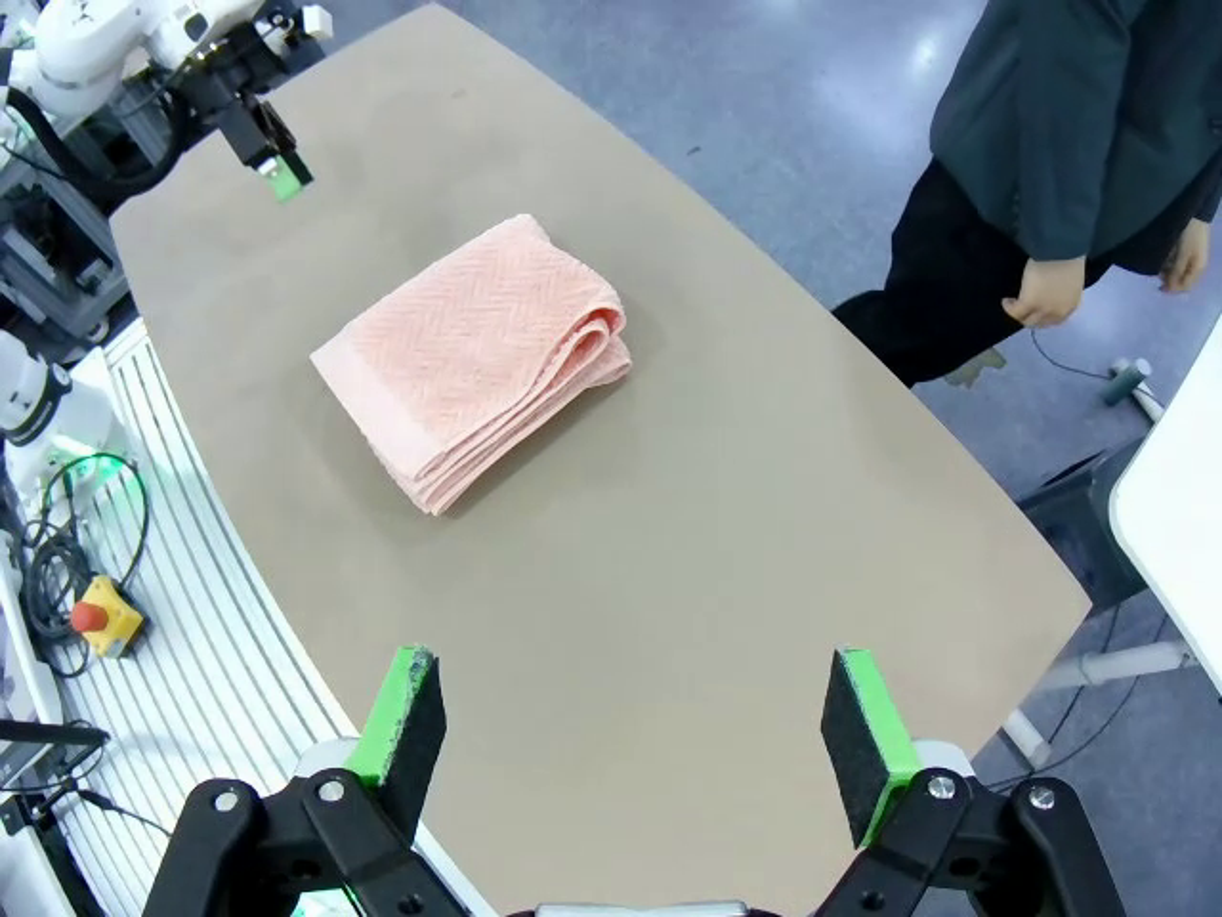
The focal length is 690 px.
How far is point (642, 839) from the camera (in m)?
0.51
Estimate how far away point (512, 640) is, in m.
0.57
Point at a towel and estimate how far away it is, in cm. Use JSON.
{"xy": [478, 362], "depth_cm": 59.5}
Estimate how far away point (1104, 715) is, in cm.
132.1
